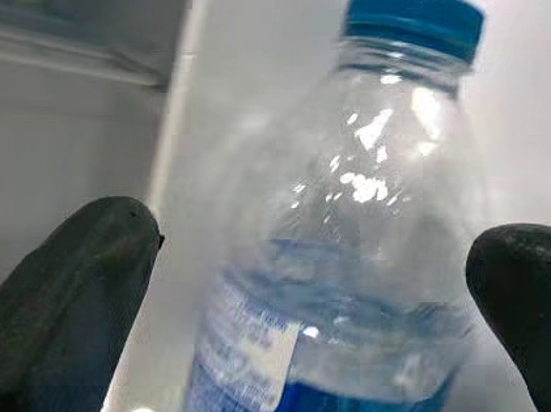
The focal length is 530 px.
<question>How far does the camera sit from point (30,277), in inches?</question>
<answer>2.7</answer>
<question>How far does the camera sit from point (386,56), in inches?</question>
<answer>4.2</answer>
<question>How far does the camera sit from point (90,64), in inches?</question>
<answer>13.3</answer>
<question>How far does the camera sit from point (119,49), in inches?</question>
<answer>15.4</answer>
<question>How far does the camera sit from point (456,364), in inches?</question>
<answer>4.2</answer>
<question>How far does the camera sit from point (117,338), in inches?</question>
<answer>3.3</answer>
